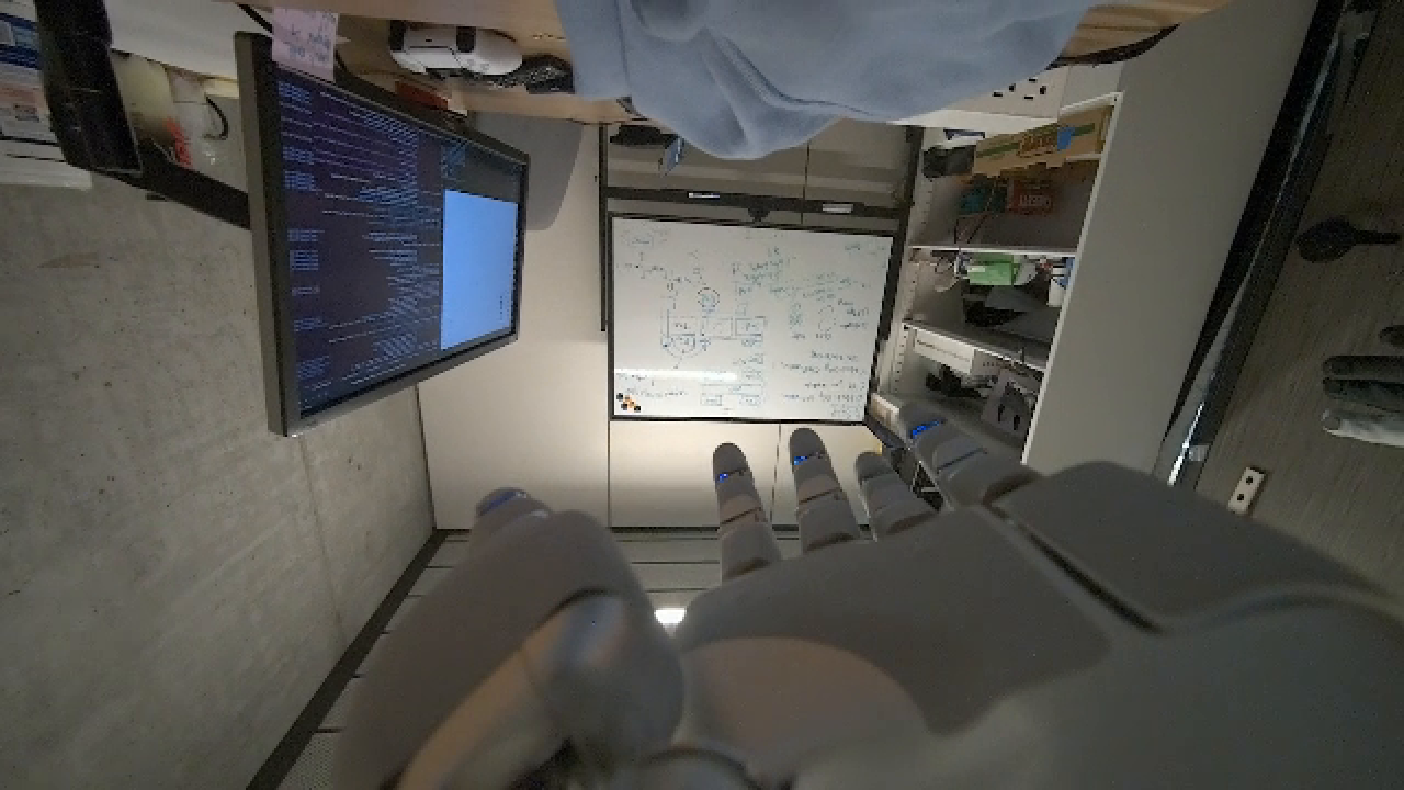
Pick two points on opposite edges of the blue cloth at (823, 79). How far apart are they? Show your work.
Real size ≈ 23.5 cm
Endpoints: (575, 79), (1016, 79)
Size in pixels = 1016 − 575 = 441 px
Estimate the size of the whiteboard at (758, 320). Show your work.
Real size ≈ 112.8 cm
Endpoints: (613, 317), (876, 323)
Size in pixels = √((876 − 613)² + (323 − 317)²) = 263 px
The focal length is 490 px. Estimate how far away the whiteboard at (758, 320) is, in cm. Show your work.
Distance = focal length × real size / size in pixels = 490 × 112.8 / 263 = 210.2 cm
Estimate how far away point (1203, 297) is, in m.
1.369
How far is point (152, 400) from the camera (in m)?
1.072
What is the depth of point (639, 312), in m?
2.021
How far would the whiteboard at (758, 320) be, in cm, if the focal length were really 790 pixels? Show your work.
Distance = focal length × real size / size in pixels = 790 × 112.8 / 263 = 338.8 cm
